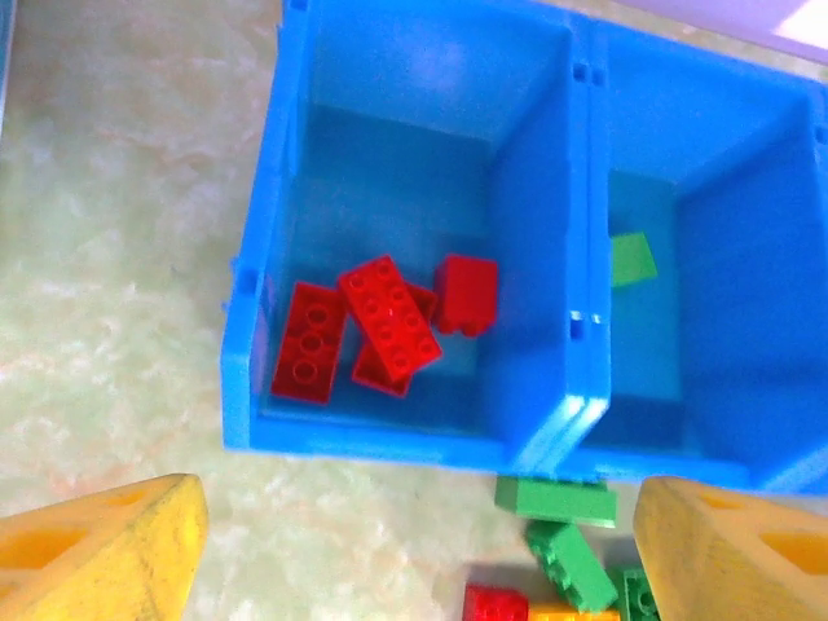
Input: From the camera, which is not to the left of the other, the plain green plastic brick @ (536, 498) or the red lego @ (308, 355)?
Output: the plain green plastic brick
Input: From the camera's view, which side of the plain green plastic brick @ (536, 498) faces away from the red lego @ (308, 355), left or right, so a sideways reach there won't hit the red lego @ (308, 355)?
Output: right
